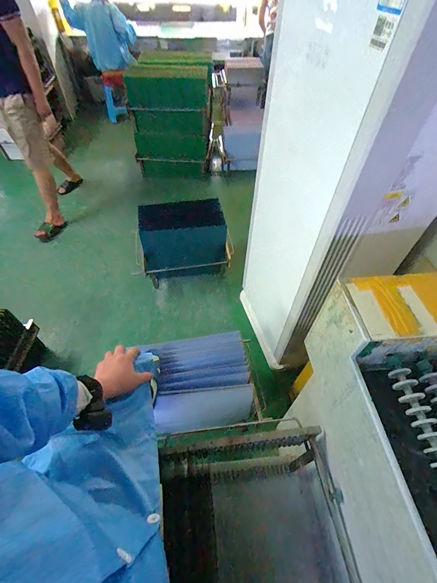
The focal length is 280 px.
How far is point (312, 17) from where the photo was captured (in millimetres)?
686

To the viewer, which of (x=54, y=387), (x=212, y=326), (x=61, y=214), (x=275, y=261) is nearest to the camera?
(x=54, y=387)

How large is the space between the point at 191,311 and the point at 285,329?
0.722 m

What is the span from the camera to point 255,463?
856mm

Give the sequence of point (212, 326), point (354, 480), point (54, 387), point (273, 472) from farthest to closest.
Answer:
point (212, 326) → point (273, 472) → point (354, 480) → point (54, 387)

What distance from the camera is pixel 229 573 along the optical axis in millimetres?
723

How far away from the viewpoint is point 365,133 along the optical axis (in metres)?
0.626

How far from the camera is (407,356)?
0.584m

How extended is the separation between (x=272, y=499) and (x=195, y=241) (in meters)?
1.441

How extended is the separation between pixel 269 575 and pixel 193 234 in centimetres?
159.1

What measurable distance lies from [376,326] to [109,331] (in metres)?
1.571

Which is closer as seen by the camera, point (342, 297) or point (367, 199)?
point (342, 297)

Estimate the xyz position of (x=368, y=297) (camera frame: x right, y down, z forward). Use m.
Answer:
(0.288, 0.012, 0.539)

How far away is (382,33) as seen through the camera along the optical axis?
53.5 centimetres

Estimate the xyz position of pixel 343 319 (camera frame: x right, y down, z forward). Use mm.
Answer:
(246, 55, 555)

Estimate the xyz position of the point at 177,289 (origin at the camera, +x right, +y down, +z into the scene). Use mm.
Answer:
(-283, -17, 1926)

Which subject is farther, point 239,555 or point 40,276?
point 40,276

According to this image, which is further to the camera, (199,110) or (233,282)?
(199,110)

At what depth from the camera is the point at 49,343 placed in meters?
1.655

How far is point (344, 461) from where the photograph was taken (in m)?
0.576

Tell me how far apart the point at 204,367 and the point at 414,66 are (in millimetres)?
1110

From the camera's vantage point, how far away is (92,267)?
197.4cm

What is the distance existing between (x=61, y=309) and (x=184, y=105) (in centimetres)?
194.0
